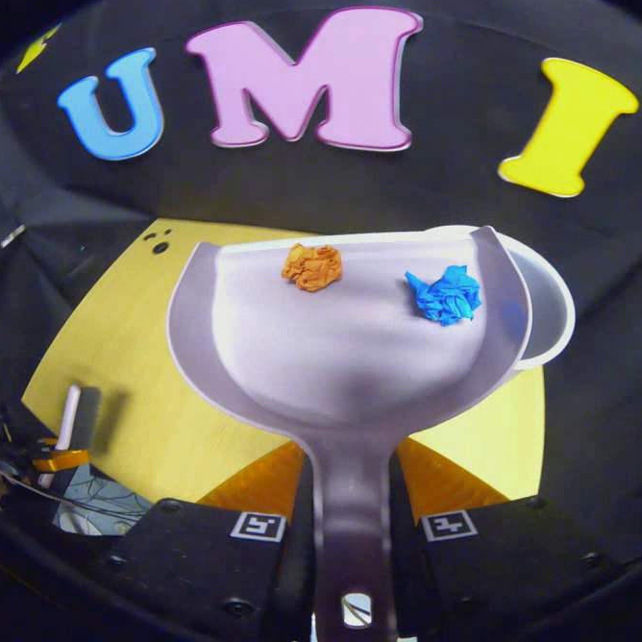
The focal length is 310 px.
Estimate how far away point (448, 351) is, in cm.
16.0
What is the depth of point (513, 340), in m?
0.14
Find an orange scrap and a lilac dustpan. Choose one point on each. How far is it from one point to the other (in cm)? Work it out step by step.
Orange scrap: at (312, 263), depth ≈ 18.2 cm
Lilac dustpan: at (325, 364), depth ≈ 16.2 cm
Difference in the image plane ≈ 6.5 cm
Depth difference = 18.2 - 16.2 = 2.0 cm
Straight-line distance = sqrt(difference in the image plane^2 + depth difference^2) = sqrt(6.5^2 + 2.0^2) = 6.8 cm
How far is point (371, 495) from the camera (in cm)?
9.4
